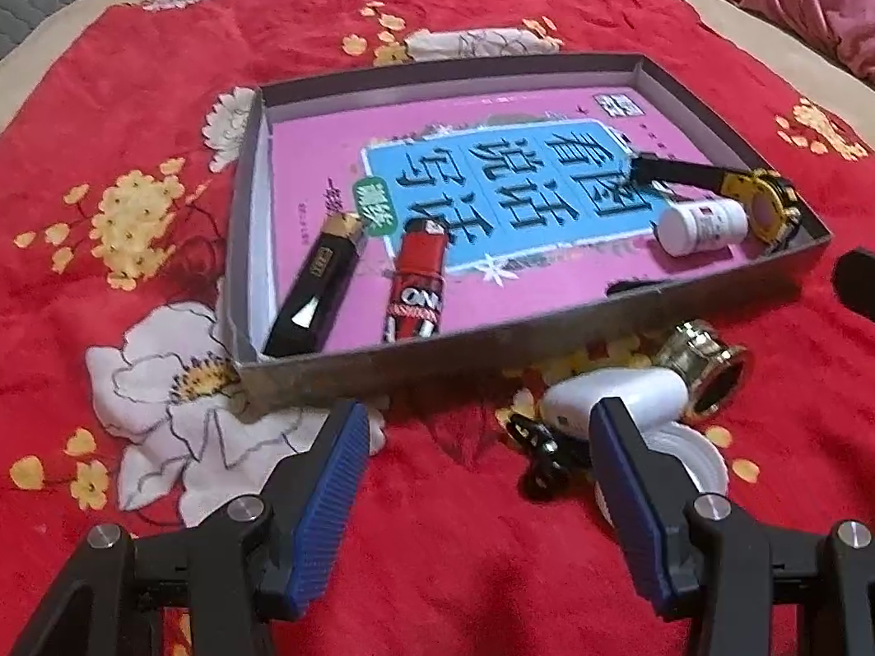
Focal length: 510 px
What's the grasp width for the white bottle, in inches? About 1.1 inches, judging by the image.
How far is the white bottle located at x=701, y=225 located from the red lighter located at x=416, y=290, in inches? Estimated: 5.7 inches.
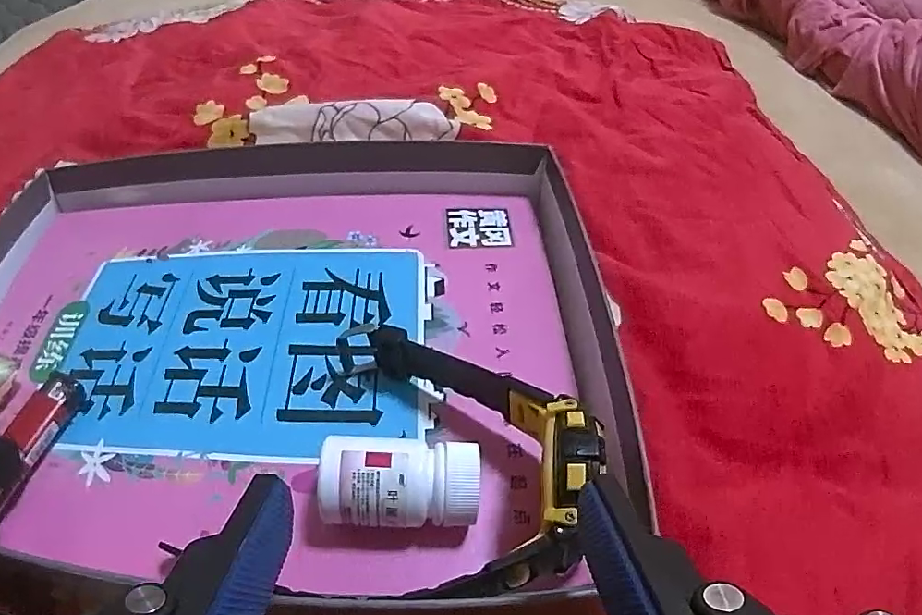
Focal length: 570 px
What's the grasp width for the white pill bottle, in inches? About 1.1 inches, judging by the image.
How far is the shallow grey tray located at x=581, y=239 located from the white pill bottle located at x=400, y=485, in inches? Estimated: 5.1 inches.
